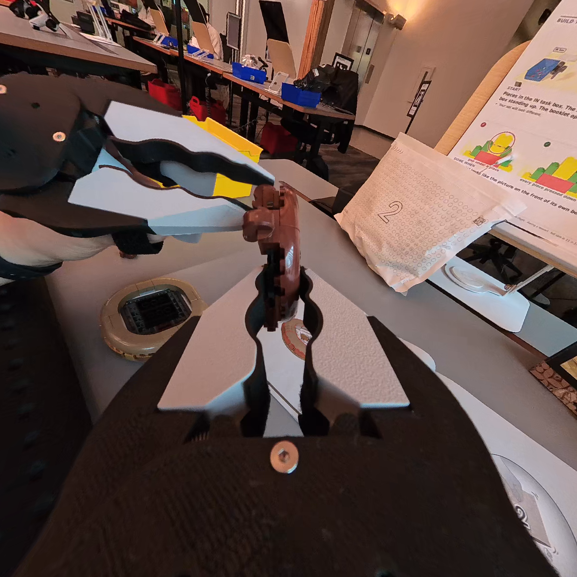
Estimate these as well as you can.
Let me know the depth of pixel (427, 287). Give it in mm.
446 mm
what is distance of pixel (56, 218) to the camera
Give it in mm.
123 mm
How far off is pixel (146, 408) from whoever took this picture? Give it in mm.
63 mm
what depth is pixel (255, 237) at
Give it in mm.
110 mm
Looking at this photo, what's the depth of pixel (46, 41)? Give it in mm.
972 mm
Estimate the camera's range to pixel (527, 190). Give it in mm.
342 mm
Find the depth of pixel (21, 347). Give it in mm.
202 mm
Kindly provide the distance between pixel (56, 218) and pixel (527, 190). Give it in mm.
516 mm
